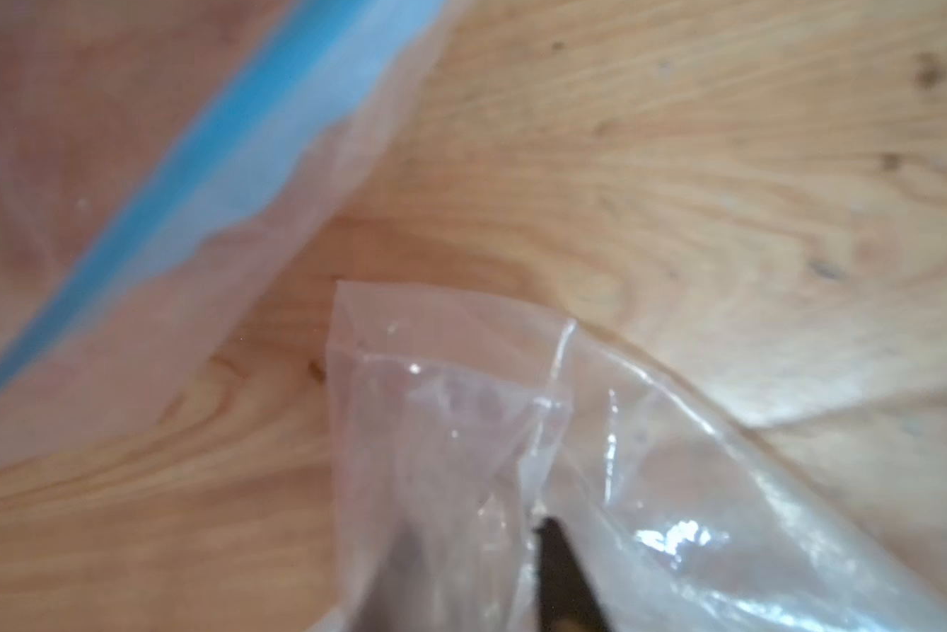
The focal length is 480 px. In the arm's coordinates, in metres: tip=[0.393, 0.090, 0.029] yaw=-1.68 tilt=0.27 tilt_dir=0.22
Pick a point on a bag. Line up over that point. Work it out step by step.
Bag: at (30, 13)
Going straight down, the gripper lands at: (480, 498)
Offset right in the image ≈ -0.084 m
Offset up in the image ≈ 0.096 m
Image right, in the arm's axes = (cos(yaw), sin(yaw)) = (cos(-1.68), sin(-1.68)) = (-0.109, -0.994)
Image up, in the arm's axes = (-sin(yaw), cos(yaw)) = (0.994, -0.109)
Move = offset right * image right + offset up * image up = -0.084 * (-0.109, -0.994) + 0.096 * (0.994, -0.109) = (0.105, 0.073) m
Goal = tip + move = (0.393, 0.090) + (0.105, 0.073) = (0.498, 0.163) m
Distance to move = sqrt(0.105^2 + 0.073^2) = 0.128 m
Lined up before the move (within 0.02 m)? 0.128 >= 0.02, so no
